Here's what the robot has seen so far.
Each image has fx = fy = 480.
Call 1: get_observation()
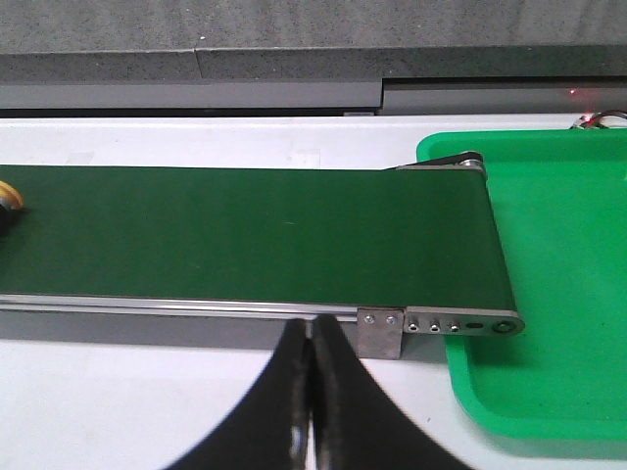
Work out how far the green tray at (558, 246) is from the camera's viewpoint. About 44.5 centimetres from the camera.
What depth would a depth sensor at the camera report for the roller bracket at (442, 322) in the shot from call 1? Somewhere near 33.5 centimetres.
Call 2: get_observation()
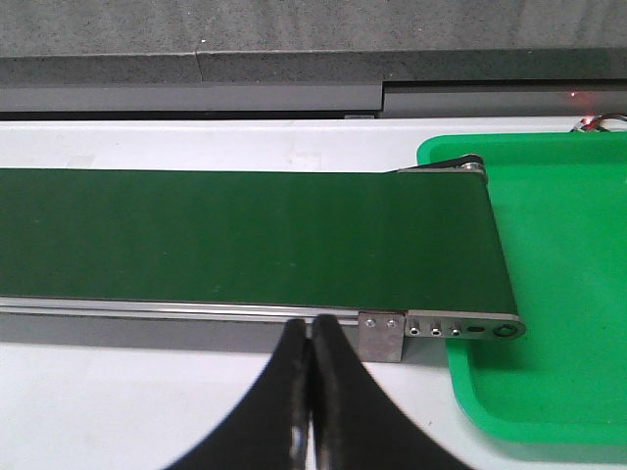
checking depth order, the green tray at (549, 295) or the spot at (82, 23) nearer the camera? The green tray at (549, 295) is closer.
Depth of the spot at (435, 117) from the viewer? Looks like 60.9 centimetres.
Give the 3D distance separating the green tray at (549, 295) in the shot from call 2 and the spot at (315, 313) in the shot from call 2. The distance is about 21.0 centimetres.
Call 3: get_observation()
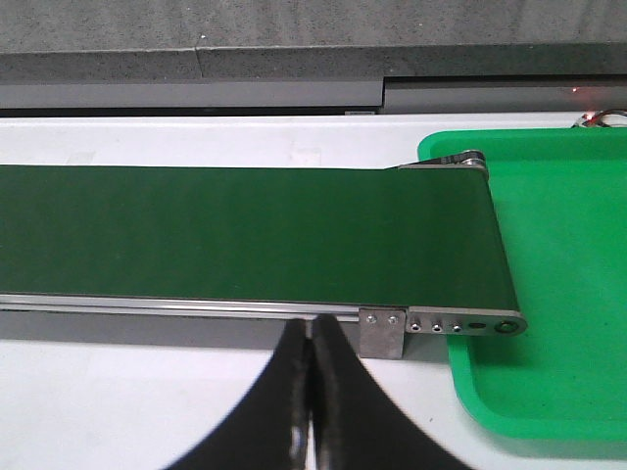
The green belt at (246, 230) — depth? The camera is 39.2 centimetres from the green belt at (246, 230).
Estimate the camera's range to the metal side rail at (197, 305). Close to 34.9 centimetres.
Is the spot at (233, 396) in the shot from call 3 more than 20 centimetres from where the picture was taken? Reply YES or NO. YES
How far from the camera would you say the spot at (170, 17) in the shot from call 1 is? 64.7 centimetres, roughly.
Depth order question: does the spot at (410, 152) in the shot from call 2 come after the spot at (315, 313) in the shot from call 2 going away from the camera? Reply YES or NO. YES
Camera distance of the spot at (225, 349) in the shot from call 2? The spot at (225, 349) in the shot from call 2 sits about 39.9 centimetres away.
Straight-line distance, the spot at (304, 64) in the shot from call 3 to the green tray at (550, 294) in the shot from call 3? I'd say 35.1 centimetres.
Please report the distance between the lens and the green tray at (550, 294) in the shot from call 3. About 40.8 centimetres from the camera.
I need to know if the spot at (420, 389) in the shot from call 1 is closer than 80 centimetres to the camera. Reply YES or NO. YES
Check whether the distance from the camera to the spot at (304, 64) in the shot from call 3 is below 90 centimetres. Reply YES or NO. YES
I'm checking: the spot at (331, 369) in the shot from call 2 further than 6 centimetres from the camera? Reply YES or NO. YES
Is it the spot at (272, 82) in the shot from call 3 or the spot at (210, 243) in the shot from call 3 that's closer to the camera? The spot at (210, 243) in the shot from call 3.
